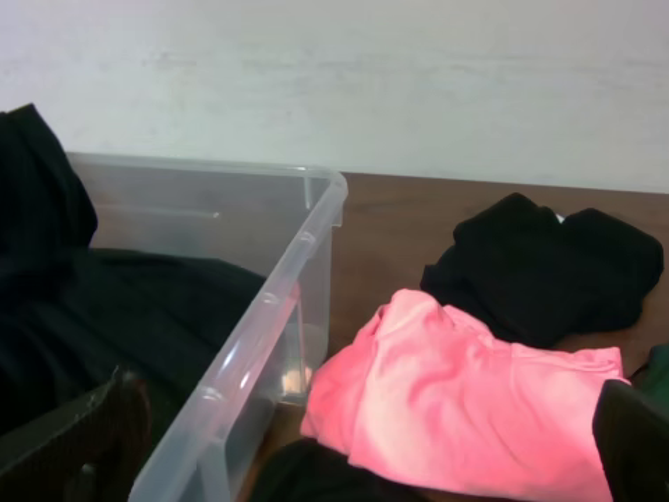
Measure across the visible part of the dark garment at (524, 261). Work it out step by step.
True size ≈ 15.7 cm
Edges: (456, 227), (637, 318)
Size in pixels = √((637 - 456)² + (318 - 227)²) = 203 px
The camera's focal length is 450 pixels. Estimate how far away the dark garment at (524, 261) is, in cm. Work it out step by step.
Distance from the camera = focal length × true size / size in pixels = 450 × 15.7 / 203 = 34.8 cm
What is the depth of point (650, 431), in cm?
7.5
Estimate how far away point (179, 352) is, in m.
0.283
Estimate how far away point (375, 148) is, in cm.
60.5
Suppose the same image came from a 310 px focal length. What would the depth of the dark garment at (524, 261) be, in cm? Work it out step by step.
Distance from the camera = focal length × true size / size in pixels = 310 × 15.7 / 203 = 24.0 cm
